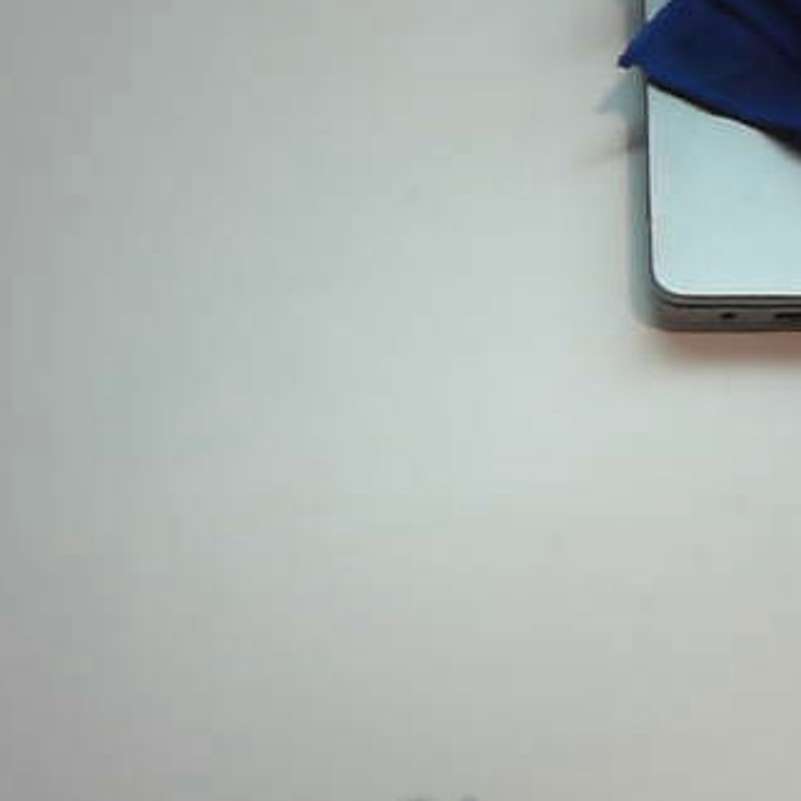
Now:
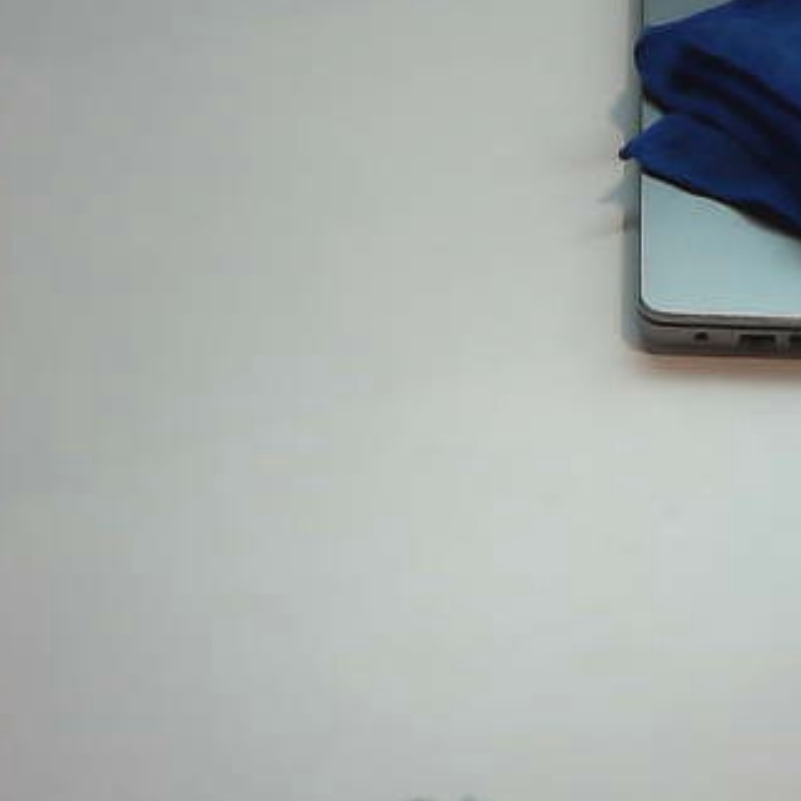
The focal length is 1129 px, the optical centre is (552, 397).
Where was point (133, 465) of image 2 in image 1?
[62, 515]
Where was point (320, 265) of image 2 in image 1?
[261, 222]
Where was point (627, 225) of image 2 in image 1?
[633, 145]
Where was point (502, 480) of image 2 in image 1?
[496, 517]
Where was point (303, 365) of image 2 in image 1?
[251, 367]
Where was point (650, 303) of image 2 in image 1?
[664, 282]
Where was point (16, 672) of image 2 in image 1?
out of view
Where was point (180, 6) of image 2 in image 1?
out of view
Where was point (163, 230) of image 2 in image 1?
[67, 179]
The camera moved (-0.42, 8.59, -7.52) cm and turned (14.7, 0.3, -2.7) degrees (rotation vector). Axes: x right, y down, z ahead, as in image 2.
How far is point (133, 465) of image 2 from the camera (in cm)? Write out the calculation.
Same point in image 1: (62, 515)
Lens distortion: small
With the camera's turn undone = (62, 515) rotated by (-14.7, -0.3, 2.7) degrees = (13, 798)
Disparity in y = 798 − 465 = 333 px
Pixels from centre = 798 − 397 = 401 px
Depth = (focal length × move down − pixels from centre × move ahead) / disparity = (1129 × 8.59 − 401 × (-7.52)) / 333 = (9698.11 − (-3015.52)) / 333 = 12713.63 / 333 = 38.2 cm
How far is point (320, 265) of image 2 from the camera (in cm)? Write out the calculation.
Same point in image 1: (261, 222)
Lens distortion: small
With the camera's turn undone = (261, 222) rotated by (-14.7, -0.3, 2.7) degrees = (259, 500)
Disparity in y = 500 − 265 = 235 px
Pixels from centre = 500 − 397 = 103 px
Depth = (focal length × move down − pixels from centre × move ahead) / disparity = (1129 × 8.59 − 103 × (-7.52)) / 235 = (9698.11 − (-774.56)) / 235 = 10472.67 / 235 = 44.6 cm
